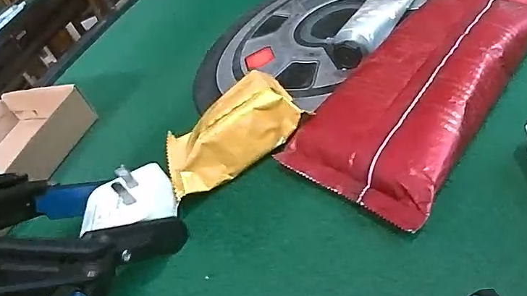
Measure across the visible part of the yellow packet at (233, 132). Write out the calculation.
Actual size ≈ 7.6 cm
Edge pixels: (170, 180), (287, 92)
Apparent size = √((287 - 170)² + (180 - 92)²) = 146 px
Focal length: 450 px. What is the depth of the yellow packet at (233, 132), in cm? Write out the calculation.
Depth = focal length · actual size / apparent size = 450 · 7.6 / 146 = 23.4 cm
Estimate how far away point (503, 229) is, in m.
0.151
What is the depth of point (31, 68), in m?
2.014
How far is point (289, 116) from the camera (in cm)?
22.4
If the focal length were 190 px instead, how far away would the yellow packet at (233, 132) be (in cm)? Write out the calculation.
Depth = focal length · actual size / apparent size = 190 · 7.6 / 146 = 9.9 cm
